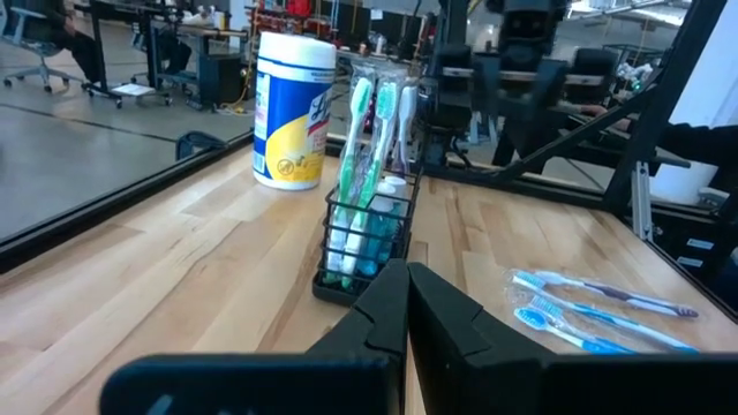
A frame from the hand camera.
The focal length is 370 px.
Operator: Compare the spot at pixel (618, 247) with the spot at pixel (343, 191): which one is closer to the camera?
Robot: spot at pixel (343, 191)
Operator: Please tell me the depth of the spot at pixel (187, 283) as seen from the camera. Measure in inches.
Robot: 13.8
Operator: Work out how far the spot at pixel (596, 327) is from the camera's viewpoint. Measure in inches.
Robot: 15.0
